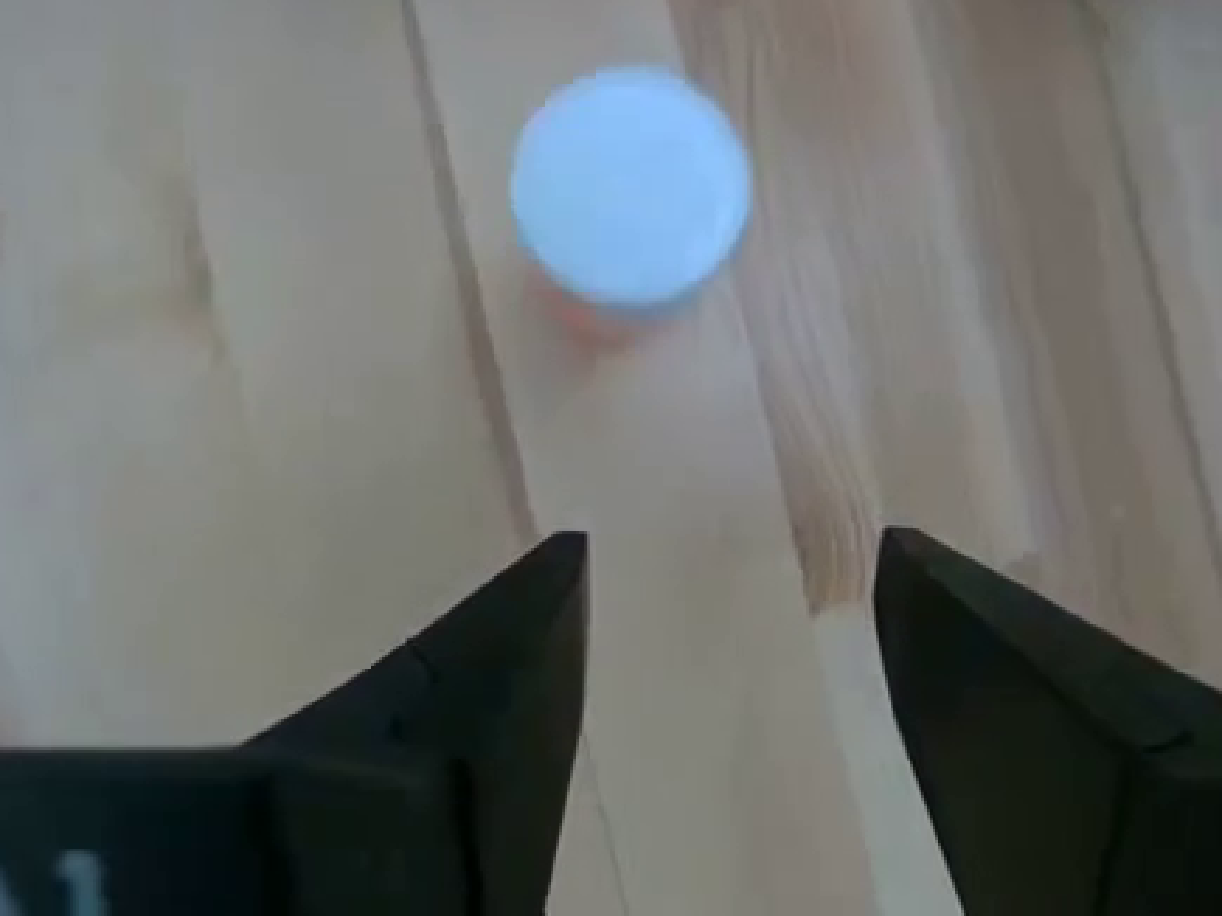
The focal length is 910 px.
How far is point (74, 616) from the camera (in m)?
0.15
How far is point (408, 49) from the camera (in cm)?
15.7
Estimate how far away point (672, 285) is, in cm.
9.8
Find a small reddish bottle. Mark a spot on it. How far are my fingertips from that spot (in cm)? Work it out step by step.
Where the fingertips would meet: at (735, 570), depth: about 10.9 cm
Small reddish bottle: at (627, 186), depth: about 9.9 cm
Forward = object depth - fingertip depth = 9.9 - 10.9 = -1.0 cm
Right of the fingertips: about -1.3 cm
Down from the fingertips: about -4.3 cm
Distance = sqrt(forward^2 + right^2 + down^2) = sqrt((-1.0)^2 + (-1.3)^2 + (-4.3)^2) = 4.6 cm
